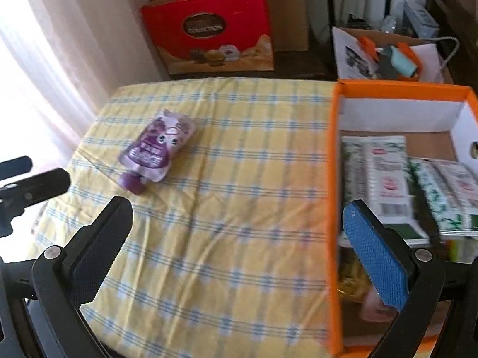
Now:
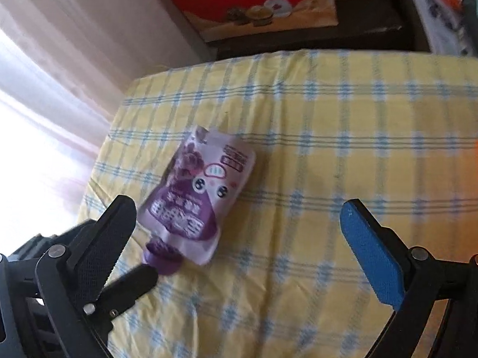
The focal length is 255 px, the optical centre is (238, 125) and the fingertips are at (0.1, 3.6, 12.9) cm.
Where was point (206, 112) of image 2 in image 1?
[168, 107]
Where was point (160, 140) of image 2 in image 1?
[136, 123]
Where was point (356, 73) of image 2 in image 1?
[262, 90]
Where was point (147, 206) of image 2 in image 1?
[126, 153]
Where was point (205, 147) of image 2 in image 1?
[168, 118]
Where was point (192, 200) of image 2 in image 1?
[156, 147]
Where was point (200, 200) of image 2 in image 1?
[161, 146]
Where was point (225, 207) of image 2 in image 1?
[174, 151]
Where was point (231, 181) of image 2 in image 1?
[180, 137]
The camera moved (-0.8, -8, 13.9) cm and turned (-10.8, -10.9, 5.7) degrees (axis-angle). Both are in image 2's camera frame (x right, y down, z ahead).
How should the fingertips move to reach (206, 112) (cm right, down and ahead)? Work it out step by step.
In image 1: (168, 107)
Lens distortion: small
Corrected for the turn = (168, 107) rotated by (10.8, 10.9, -5.7) degrees = (213, 64)
Disparity in y = 64 − 112 = -48 px
Pixels from centre = 64 − 125 = -61 px
Depth = (focal length × move down − pixels from centre × move ahead) ÷ disparity = (255 × (-8) − (-61) × 13.9) ÷ (-48) = (-2040 − (-847.9)) ÷ (-48) = -1192.1 ÷ (-48) = 24.8 cm
Right of the camera = (x − centre x) × depth ÷ focal length = (206 − 238) × 24.8 ÷ 255 = -3.1 cm
Down from the camera = (y − centre y) × depth ÷ focal length = (112 − 125) × 24.8 ÷ 255 = -1.3 cm
From the fingertips = (right, down, depth) − fingertips = (-3.1, -1.3, 24.8) − (0.1, 3.6, 12.9) = (-3.2, -4.9, 11.9) cm
If I closed now, would that point be between the fingertips? no
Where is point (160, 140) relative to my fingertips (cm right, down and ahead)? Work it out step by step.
In image 1: (136, 123)
Lens distortion: small
Corrected for the turn = (136, 123) rotated by (10.8, 10.9, -5.7) degrees = (186, 83)
Disparity in y = 83 − 140 = -57 px
Pixels from centre = 83 − 125 = -42 px
Depth = (focal length × move down − pixels from centre × move ahead) ÷ disparity = (255 × (-8) − (-42) × 13.9) ÷ (-57) = (-2040 − (-583.8)) ÷ (-57) = -1456.2 ÷ (-57) = 25.5 cm
Right of the camera ≈ -8.1 cm
Down from the camera ≈ 1.6 cm
From the fingertips = (right, down, depth) − fingertips = (-8.1, 1.6, 25.5) − (0.1, 3.6, 12.9) = (-8.2, -2.0, 12.6) cm
If I closed now, would that point be between the fingertips? no
